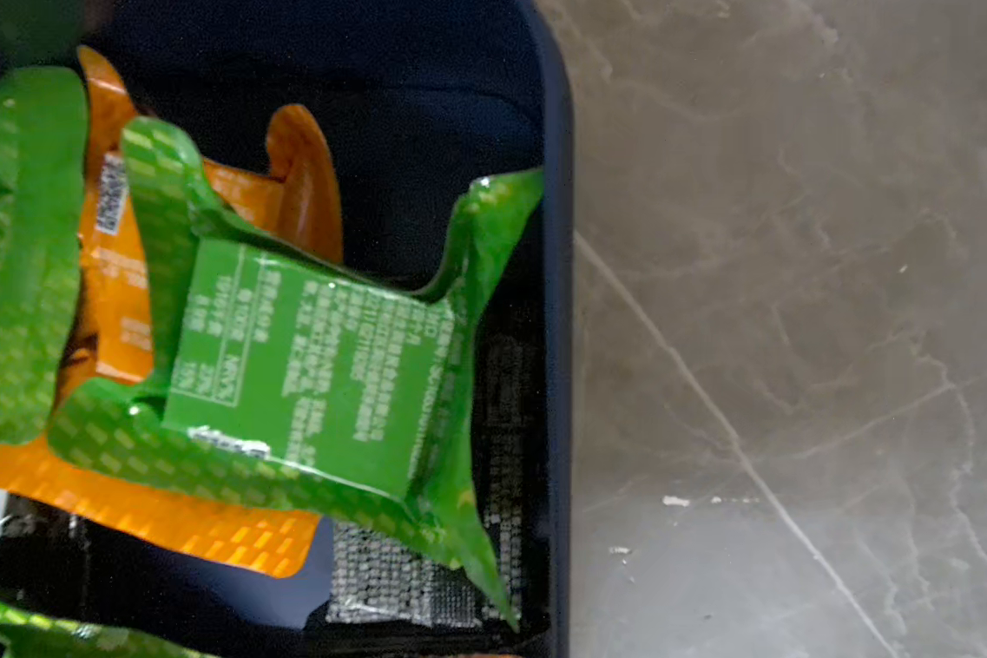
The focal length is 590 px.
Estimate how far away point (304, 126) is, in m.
0.11
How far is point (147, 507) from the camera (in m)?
0.11
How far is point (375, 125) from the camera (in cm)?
12.8
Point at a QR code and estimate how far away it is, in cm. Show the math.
Position in the image: (110, 187)
Edges: (110, 234), (116, 154)
Span in the image = sqrt((116 - 110)^2 + (234 - 154)^2) = 80 px
Physical span ≈ 1.3 cm
Distance = focal length * physical span / span in the image = 590 * 1.3 / 80 = 9.6 cm
